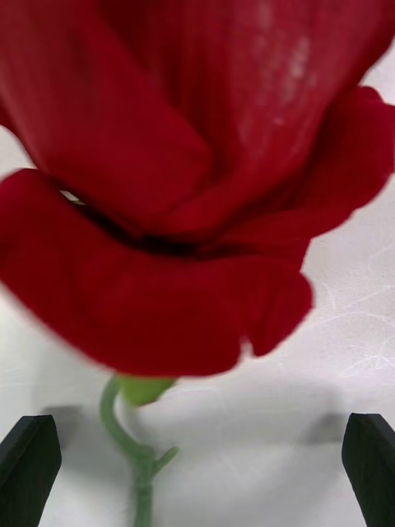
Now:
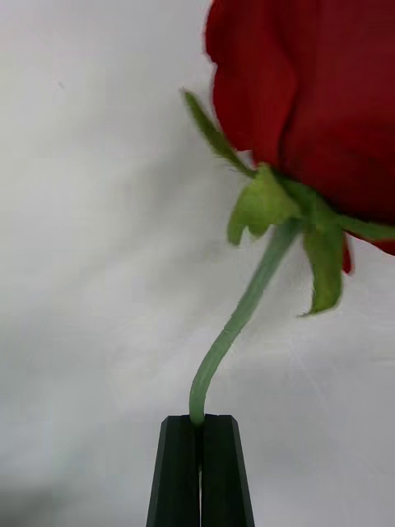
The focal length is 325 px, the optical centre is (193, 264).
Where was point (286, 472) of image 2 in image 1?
out of view
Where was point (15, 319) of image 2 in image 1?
out of view
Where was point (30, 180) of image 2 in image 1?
out of view
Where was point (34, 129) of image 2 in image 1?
out of view
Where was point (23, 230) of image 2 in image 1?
out of view
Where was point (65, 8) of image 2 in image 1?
out of view
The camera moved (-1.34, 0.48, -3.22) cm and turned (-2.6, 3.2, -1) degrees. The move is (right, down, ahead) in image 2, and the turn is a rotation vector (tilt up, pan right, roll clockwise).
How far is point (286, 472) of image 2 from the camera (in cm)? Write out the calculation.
In image 1: out of view, so can't triangulate
Depth by eye ≈ 15.4 cm
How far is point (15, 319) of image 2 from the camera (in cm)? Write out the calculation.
In image 1: out of view, so can't triangulate
Depth by eye ≈ 13.0 cm
